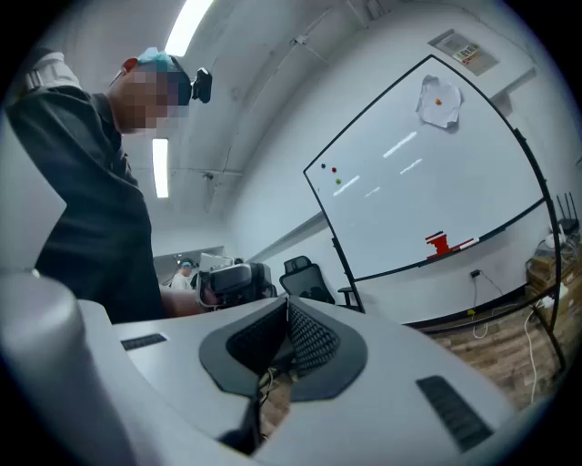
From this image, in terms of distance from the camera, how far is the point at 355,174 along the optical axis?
29.37 inches

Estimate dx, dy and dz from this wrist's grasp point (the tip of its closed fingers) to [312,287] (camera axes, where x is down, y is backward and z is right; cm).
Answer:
(55.1, -133.5, 23.7)

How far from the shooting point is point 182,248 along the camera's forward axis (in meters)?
2.530

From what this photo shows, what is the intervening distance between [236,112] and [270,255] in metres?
2.155

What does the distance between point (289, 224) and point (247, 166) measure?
1459 mm

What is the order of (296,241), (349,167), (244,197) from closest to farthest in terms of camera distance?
(349,167) → (296,241) → (244,197)

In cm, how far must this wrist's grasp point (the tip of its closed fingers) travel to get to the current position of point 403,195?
77.5

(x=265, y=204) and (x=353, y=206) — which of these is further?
(x=265, y=204)

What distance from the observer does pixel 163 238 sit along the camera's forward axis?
2310mm

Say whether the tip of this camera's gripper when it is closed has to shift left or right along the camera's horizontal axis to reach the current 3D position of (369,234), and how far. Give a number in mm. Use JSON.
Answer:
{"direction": "right", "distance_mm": 459}

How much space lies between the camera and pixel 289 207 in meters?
1.681

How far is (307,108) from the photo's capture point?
1.318m

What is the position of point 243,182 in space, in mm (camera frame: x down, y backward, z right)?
(-937, -2454, -910)

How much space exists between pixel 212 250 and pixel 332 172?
3209 millimetres

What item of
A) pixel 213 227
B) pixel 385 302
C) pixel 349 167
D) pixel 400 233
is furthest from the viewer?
pixel 213 227

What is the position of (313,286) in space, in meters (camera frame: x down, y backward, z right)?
(0.596, -1.447, 0.240)

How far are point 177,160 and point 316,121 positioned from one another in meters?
2.089

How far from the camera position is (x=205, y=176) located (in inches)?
76.16

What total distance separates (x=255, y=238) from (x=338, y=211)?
172.0cm

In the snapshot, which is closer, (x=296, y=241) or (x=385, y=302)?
(x=385, y=302)

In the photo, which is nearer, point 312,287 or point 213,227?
point 312,287

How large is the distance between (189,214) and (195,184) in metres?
0.947

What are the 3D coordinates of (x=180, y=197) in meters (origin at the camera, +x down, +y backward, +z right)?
(-0.702, -2.298, -2.229)

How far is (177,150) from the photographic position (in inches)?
59.86

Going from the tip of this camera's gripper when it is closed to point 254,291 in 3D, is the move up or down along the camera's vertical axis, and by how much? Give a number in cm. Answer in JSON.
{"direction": "down", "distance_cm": 2.9}

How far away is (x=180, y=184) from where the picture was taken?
80.74 inches

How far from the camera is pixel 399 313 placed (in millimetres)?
976
